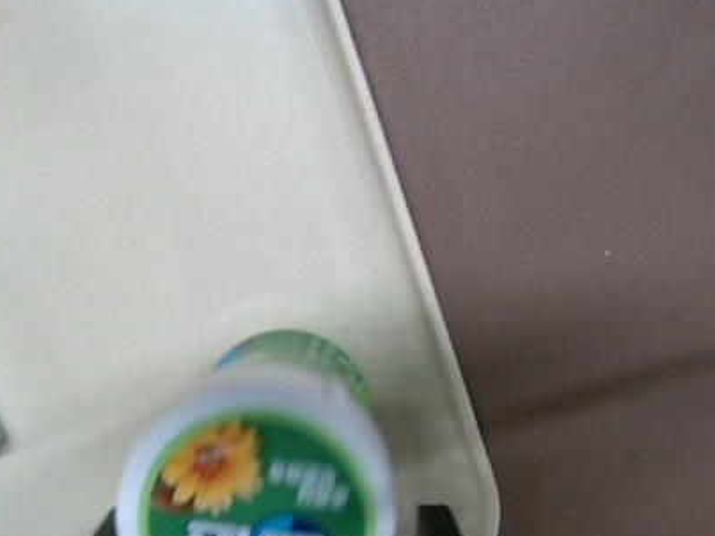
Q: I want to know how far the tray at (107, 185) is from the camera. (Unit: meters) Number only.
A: 0.208
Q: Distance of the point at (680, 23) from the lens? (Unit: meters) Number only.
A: 0.194
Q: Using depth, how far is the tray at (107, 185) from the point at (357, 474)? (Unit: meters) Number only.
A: 0.129
